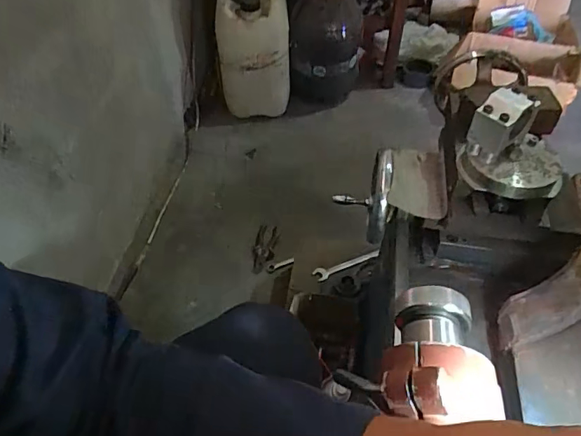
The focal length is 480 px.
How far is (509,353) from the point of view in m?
0.536

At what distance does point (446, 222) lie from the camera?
613mm

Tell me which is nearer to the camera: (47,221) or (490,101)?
(490,101)

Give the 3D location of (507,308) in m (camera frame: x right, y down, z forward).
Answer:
(0.243, 0.102, 0.548)

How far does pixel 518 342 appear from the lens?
1.721 ft

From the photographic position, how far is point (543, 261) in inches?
23.05

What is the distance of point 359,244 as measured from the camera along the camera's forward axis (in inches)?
47.37

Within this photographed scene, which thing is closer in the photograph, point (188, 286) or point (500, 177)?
point (500, 177)

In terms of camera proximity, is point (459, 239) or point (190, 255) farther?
point (190, 255)

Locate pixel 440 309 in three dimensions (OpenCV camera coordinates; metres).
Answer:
(0.115, 0.070, 0.373)

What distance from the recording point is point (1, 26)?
0.975 m

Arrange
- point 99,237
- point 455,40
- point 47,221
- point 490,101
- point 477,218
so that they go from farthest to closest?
point 455,40 > point 99,237 > point 47,221 > point 477,218 > point 490,101

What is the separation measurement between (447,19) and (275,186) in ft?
3.487

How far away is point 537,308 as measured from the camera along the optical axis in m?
0.510

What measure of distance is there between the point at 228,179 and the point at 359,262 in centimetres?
84.9

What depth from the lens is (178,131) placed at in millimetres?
1504

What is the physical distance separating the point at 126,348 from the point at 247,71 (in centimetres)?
139.8

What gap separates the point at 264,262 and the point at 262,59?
2.296 ft

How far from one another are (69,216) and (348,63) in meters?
1.045

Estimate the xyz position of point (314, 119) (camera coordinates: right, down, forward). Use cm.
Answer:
(8.2, -34.2, 164.5)

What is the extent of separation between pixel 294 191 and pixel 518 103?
1311 millimetres

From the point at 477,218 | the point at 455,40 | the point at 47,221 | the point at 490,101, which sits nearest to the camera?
the point at 490,101

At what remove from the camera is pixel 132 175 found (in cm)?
141.1
